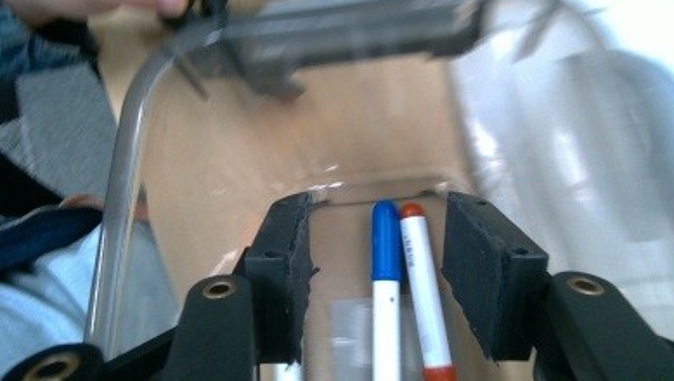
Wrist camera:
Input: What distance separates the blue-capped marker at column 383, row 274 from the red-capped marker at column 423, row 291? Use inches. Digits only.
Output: 0.9
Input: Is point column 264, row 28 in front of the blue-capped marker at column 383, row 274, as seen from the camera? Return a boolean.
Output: true
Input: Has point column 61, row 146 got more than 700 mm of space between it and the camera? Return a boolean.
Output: true
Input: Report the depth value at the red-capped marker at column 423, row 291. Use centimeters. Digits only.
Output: 20.1
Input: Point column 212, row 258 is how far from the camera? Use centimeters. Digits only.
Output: 24.5
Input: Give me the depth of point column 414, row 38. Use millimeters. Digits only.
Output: 143
